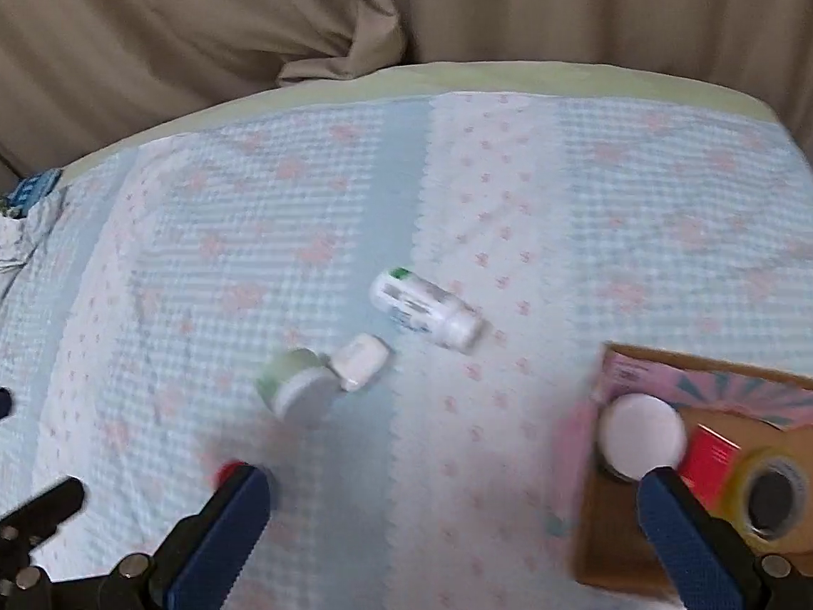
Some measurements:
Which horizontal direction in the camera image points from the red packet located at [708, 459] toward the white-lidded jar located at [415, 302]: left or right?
left

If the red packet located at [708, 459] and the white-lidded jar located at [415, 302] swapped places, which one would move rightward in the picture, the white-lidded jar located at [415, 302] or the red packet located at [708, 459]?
the white-lidded jar

